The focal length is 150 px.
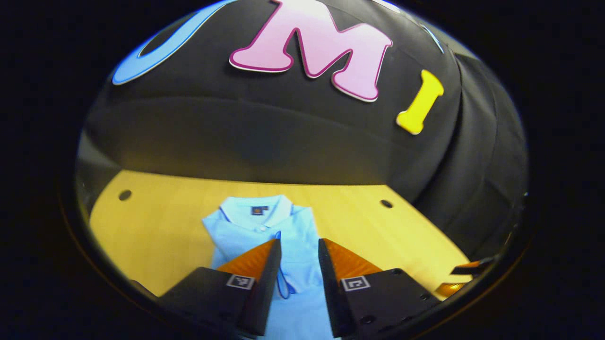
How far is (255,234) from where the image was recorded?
24.3 centimetres

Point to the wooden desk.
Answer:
(156,236)

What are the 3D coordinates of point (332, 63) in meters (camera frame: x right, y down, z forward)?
(0.055, -0.250, 0.224)

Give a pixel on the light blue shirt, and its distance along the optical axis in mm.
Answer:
[257,226], 266 mm

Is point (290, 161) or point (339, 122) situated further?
point (290, 161)

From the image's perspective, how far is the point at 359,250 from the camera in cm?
25.6

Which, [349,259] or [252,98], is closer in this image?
[349,259]

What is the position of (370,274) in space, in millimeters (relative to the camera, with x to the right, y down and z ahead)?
(38, 68, 65)

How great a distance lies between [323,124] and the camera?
324mm

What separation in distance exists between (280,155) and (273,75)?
0.207 metres

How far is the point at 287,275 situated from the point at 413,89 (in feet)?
1.973

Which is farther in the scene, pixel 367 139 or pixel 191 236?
pixel 367 139

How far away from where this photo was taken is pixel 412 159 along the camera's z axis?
52.1cm

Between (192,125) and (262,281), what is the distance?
322mm

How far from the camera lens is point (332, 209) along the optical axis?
1.223 feet

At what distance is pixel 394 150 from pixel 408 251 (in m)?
0.367

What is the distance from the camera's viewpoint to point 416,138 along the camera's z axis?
0.450m

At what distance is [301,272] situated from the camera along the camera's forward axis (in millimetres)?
190

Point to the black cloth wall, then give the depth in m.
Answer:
[283,141], 0.331 m

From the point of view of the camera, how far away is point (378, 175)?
0.524m
